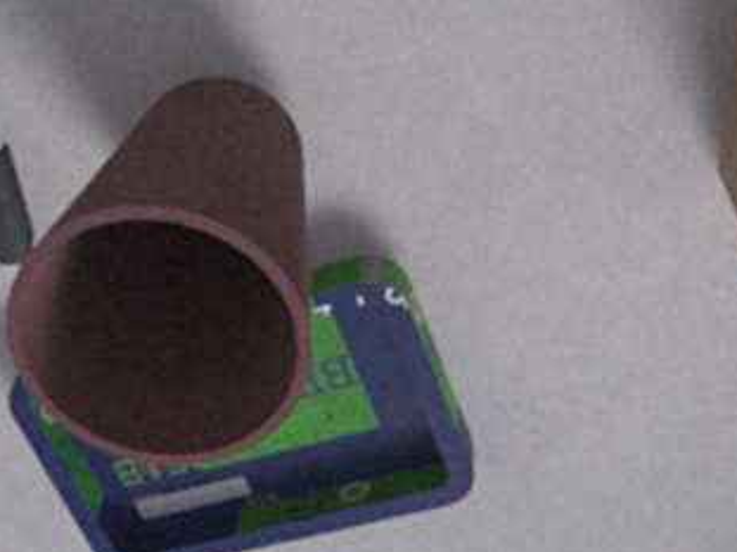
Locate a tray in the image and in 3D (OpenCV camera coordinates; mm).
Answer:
(304, 477), at (-21, 64, 400)

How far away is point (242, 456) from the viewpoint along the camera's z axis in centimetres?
39.7

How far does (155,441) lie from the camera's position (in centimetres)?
28.4

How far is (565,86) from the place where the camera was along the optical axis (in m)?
0.334

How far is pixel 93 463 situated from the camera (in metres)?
0.401

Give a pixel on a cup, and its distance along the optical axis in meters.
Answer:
[176,297], 0.326 meters

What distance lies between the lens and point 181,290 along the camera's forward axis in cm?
32.9

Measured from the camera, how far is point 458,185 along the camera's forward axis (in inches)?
13.76

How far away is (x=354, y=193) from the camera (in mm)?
352

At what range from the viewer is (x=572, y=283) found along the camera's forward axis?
0.364m
